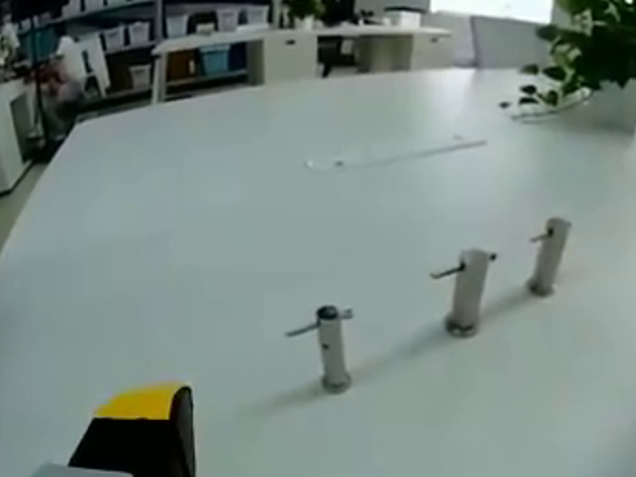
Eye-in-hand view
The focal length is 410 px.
**What is the range offset of the point at (298, 92) behind the point at (449, 329)? A rough figure will do.**
25 inches

**At what distance from the camera does the point at (516, 344) appear? A rough figure will do.**
10 inches

**Tell which is farther away: the point at (277, 254) or the point at (539, 296).**
The point at (277, 254)

**Tell me if the point at (216, 323) is nearer to the camera than 20 inches.**
Yes

